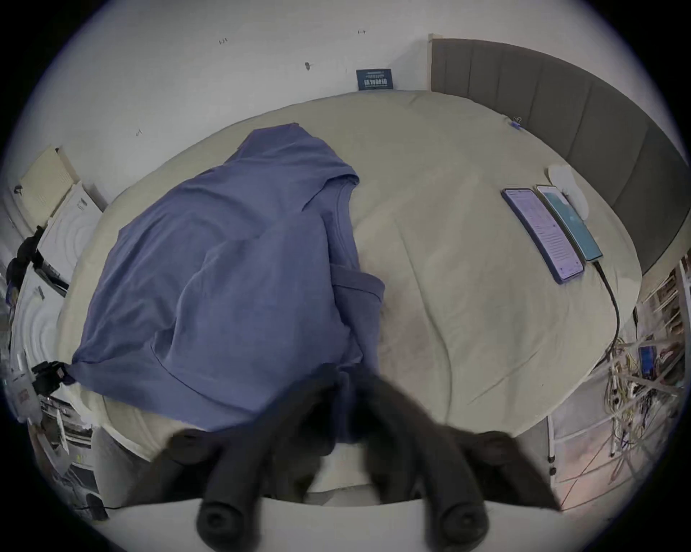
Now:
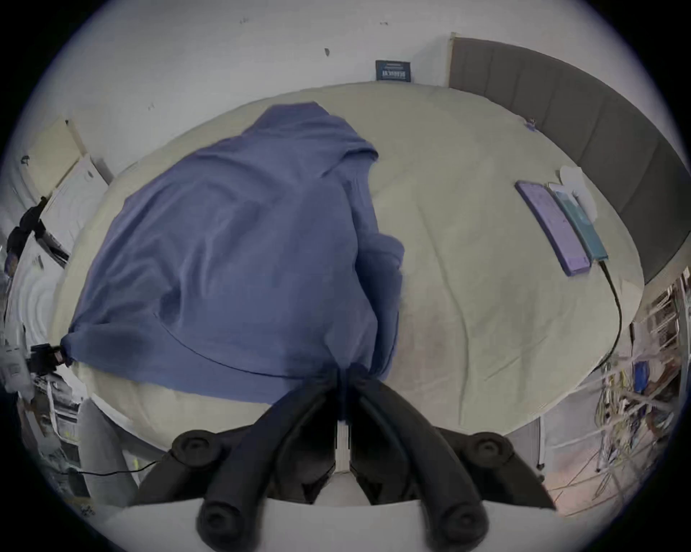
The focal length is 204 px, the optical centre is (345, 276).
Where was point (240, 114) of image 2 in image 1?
[226, 138]
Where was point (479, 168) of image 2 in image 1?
[463, 180]
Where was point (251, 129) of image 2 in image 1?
[235, 158]
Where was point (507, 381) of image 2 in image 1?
[493, 403]
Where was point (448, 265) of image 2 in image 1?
[430, 294]
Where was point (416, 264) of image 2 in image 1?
[397, 296]
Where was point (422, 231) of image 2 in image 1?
[403, 260]
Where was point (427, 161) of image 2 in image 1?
[408, 180]
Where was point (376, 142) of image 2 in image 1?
[356, 164]
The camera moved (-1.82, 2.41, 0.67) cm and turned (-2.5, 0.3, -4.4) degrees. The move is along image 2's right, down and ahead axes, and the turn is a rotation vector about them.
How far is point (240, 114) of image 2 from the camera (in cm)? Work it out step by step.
Match in image 1: (226, 138)
Lens distortion: too large to triangulate
Depth by eye ≈ 54.3 cm
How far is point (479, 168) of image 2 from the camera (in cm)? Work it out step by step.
Match in image 1: (463, 180)
Lens distortion: too large to triangulate
Depth by eye ≈ 23.7 cm
